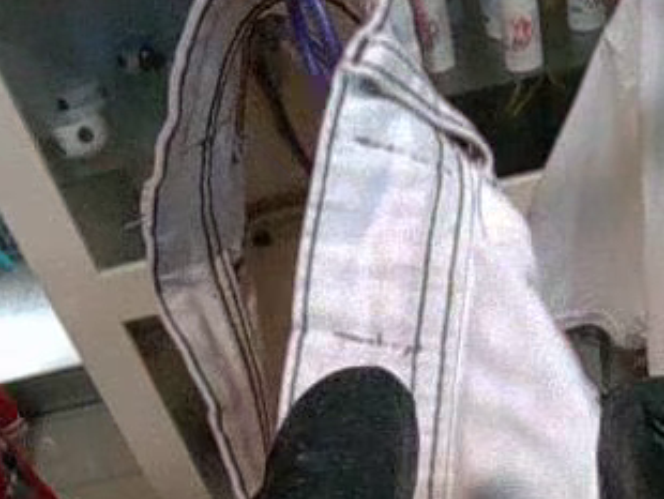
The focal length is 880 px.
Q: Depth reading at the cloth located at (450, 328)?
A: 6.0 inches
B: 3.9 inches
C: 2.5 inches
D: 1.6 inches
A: A
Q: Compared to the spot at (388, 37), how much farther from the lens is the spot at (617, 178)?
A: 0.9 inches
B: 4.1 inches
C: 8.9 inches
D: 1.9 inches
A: C
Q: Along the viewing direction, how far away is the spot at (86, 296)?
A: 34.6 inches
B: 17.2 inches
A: A
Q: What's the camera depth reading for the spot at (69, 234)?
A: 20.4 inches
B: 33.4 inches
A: B
